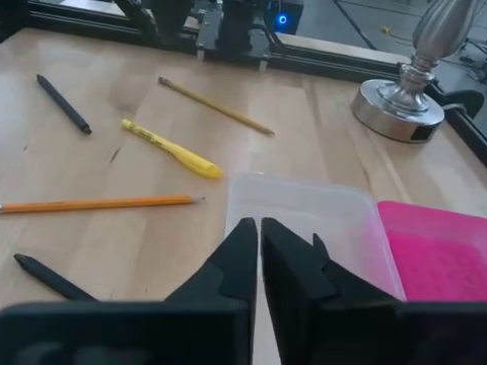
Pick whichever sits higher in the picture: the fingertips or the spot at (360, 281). the fingertips
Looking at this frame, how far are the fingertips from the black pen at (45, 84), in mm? 415 mm
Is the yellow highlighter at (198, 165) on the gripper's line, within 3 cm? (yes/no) no
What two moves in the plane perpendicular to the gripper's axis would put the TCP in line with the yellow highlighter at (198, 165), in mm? 45 mm to the left, 50 mm down
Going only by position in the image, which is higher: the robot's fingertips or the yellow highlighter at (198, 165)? the yellow highlighter at (198, 165)
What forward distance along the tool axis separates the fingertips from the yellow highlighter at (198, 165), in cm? 23.3 cm
